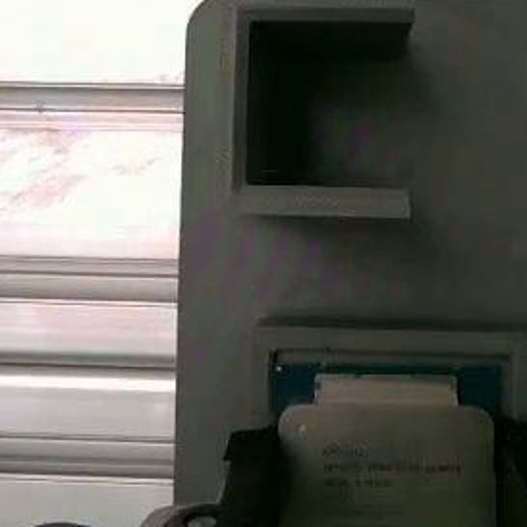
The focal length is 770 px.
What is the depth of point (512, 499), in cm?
13.9
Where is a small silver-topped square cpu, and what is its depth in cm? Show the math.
Position in the image: (388, 512)
Edge pixels: (287, 501), (495, 505)
Apparent span = sqrt((495 - 287)^2 + (505 - 501)^2) = 208 px
True span ≈ 4.1 cm
Depth = focal length * true span / apparent span = 770 * 4.1 / 208 = 15.2 cm
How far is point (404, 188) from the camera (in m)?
0.17
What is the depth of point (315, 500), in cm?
15.0
